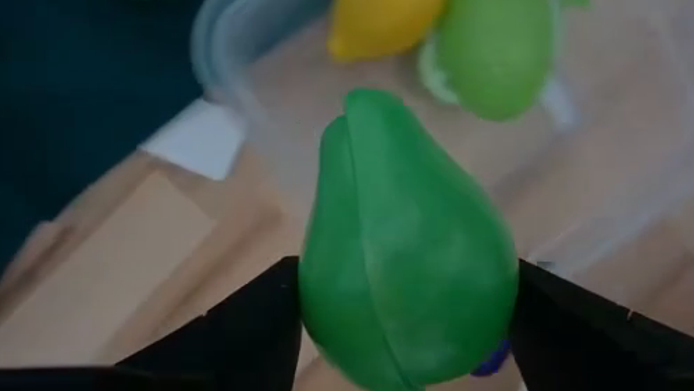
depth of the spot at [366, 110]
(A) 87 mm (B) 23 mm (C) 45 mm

A

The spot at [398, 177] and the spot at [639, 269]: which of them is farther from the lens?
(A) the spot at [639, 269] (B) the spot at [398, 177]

A

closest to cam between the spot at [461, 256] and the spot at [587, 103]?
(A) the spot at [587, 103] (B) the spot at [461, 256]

B

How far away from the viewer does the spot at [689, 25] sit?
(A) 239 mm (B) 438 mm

A

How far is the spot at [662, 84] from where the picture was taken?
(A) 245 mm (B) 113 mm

A

